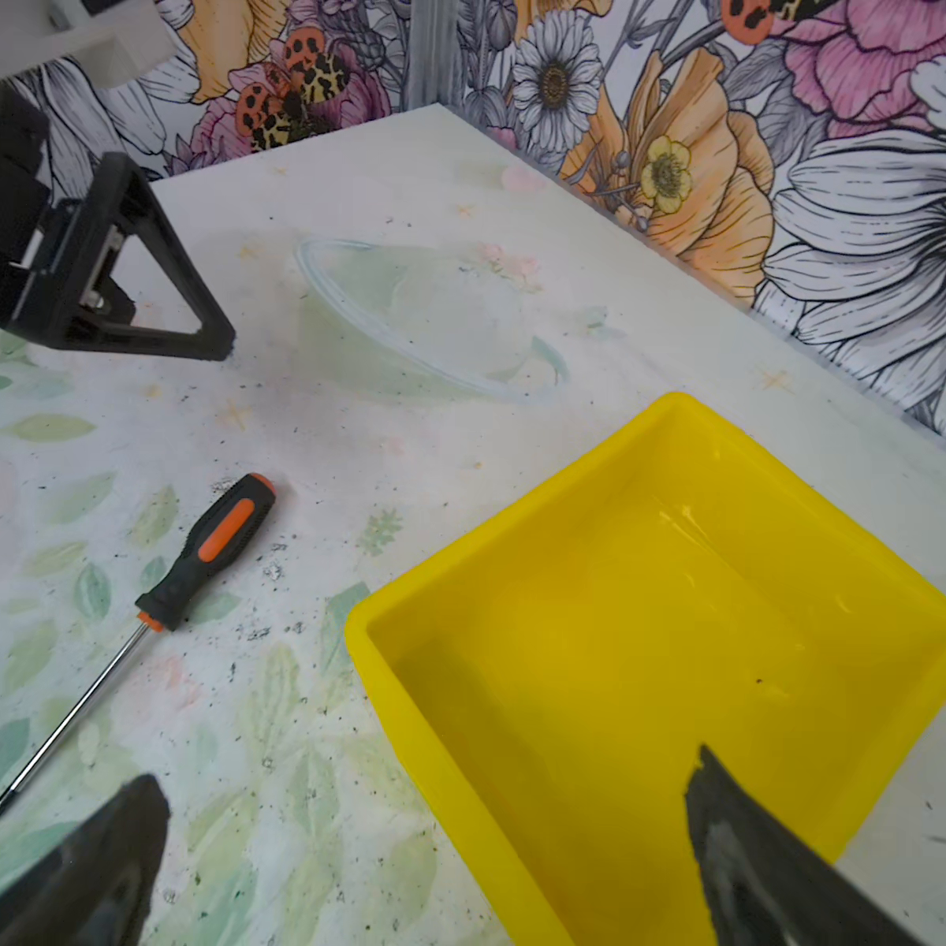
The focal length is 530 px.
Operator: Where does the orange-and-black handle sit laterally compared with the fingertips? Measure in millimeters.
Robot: Left 114 mm.
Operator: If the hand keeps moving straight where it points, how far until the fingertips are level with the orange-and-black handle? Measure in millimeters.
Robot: 194 mm.
